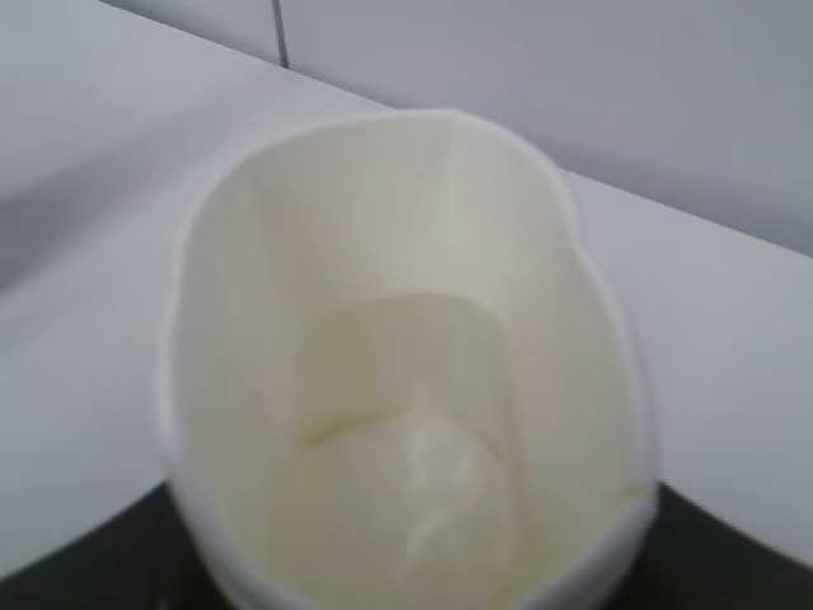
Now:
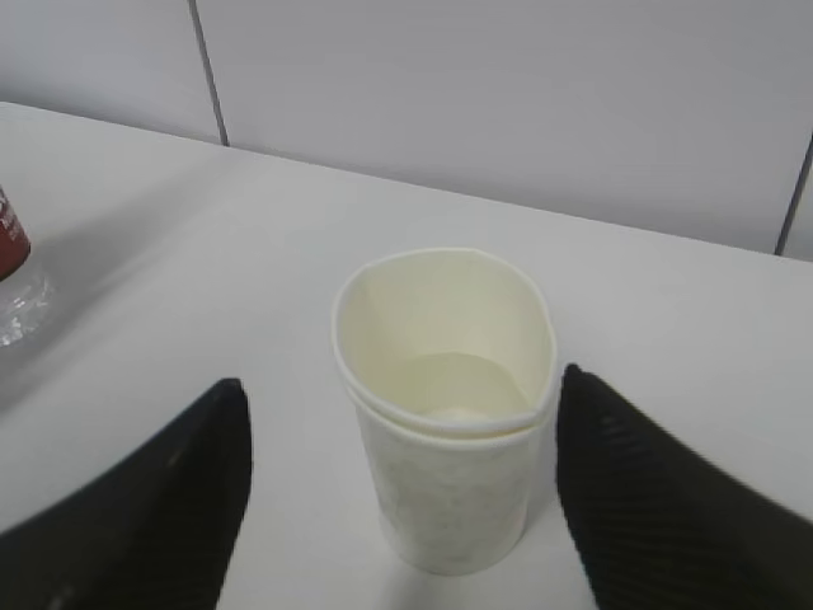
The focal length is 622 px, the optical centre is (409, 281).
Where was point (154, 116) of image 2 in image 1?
[204, 19]
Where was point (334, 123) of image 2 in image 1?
[411, 56]
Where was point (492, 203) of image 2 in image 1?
[597, 187]
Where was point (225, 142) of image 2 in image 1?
[284, 63]
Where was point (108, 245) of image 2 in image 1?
[130, 185]
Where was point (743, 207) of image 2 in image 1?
out of view
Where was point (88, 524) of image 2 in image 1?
on the gripper
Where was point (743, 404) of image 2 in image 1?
out of view
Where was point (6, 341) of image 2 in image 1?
out of view
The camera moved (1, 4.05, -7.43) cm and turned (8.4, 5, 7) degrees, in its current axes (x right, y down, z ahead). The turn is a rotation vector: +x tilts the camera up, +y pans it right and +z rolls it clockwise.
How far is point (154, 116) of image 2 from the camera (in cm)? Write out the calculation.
Match in image 1: (204, 19)
Lens distortion: small
With the camera's turn undone = (204, 19) rotated by (-8.4, -5, -7) degrees = (128, 143)
Parallax in y = 143 - 116 = 27 px
Pixels from centre = 143 - 281 = -138 px
Depth = (focal length * move down - pixels from centre * move ahead) / parallax = (622 * 4.05 - (-138) * (-7.43)) / 27 = (2519.1 - 1025.34) / 27 = 1493.76 / 27 = 55.3 cm
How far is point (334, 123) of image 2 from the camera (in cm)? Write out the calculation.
Match in image 1: (411, 56)
Lens distortion: small
With the camera's turn undone = (411, 56) rotated by (-8.4, -5, -7) degrees = (337, 158)
Parallax in y = 158 - 123 = 35 px
Pixels from centre = 158 - 281 = -123 px
Depth = (focal length * move down - pixels from centre * move ahead) / parallax = (622 * 4.05 - (-123) * (-7.43)) / 35 = (2519.1 - 913.89) / 35 = 1605.21 / 35 = 45.9 cm
